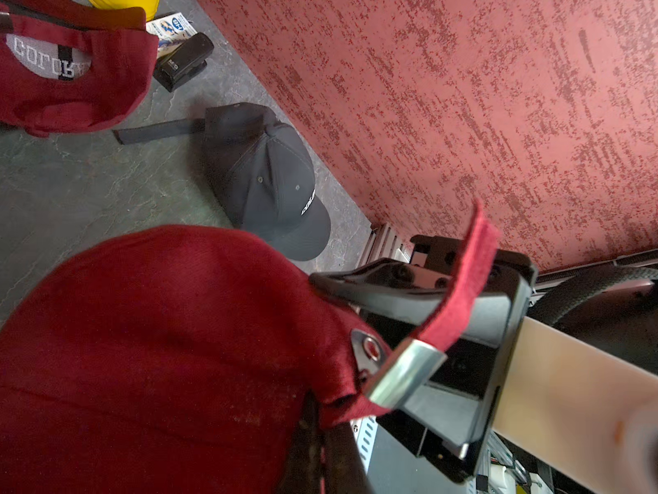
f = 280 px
Input: As seen in the photo, which lies farther from the camera: point (300, 17) or point (329, 167)?
Output: point (329, 167)
Input: Going by depth from the camera, is point (128, 82) the nearer one relative to point (586, 240)?
Output: yep
Input: Estimate the true distance between point (583, 65) and point (329, 167).
Output: 47.4 cm
Input: Please compute the straight-line distance between point (300, 17) and point (67, 98).
Output: 40.7 cm
